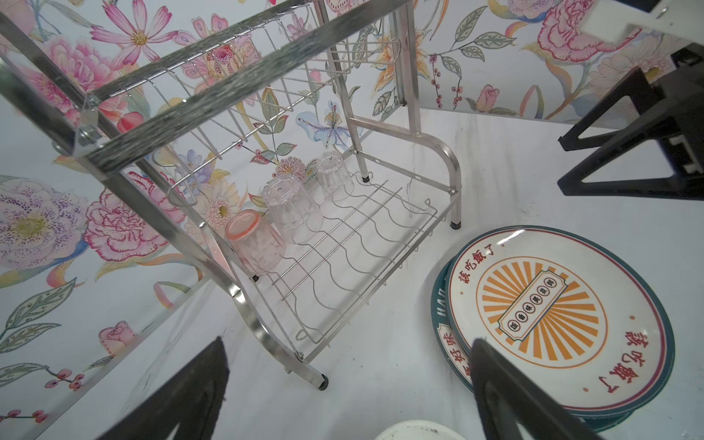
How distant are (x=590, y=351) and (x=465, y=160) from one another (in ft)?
1.207

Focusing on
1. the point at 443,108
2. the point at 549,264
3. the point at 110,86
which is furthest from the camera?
the point at 443,108

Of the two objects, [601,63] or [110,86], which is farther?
[601,63]

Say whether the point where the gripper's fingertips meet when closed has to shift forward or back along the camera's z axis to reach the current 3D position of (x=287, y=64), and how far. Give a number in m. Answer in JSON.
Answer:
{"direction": "forward", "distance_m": 0.050}

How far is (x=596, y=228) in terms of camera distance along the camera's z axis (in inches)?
14.20

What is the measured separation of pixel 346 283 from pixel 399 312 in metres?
0.098

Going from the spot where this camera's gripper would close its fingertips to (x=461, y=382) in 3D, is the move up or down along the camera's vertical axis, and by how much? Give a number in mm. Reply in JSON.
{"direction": "down", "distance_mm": 132}

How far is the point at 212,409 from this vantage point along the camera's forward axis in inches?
3.35

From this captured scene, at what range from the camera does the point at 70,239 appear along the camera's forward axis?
15.16 inches

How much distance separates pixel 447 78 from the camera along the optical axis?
71.0 centimetres

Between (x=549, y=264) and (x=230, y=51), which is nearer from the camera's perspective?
(x=549, y=264)

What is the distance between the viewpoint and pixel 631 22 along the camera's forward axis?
0.562 ft

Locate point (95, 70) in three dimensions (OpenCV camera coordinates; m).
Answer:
(-0.360, -0.190, 0.351)

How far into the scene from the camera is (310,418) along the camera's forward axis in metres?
0.304

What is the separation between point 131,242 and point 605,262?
70.1cm

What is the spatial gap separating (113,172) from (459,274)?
358 millimetres

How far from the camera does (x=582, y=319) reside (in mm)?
272

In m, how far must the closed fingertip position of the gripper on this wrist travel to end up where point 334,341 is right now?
0.290

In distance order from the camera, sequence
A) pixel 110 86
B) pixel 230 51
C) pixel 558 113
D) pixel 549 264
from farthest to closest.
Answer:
pixel 558 113, pixel 230 51, pixel 549 264, pixel 110 86

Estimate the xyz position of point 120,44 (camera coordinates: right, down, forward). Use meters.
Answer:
(-0.333, -0.231, 0.361)

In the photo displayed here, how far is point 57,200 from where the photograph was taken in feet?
1.194

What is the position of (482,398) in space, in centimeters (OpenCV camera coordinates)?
(4.7, 6.0, 8.6)

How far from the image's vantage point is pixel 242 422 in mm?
321

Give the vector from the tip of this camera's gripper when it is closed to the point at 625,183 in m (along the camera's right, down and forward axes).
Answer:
(0.212, -0.072, 0.094)

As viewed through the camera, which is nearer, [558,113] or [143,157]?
[143,157]

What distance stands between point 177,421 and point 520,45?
77.2cm

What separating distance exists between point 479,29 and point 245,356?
804 millimetres
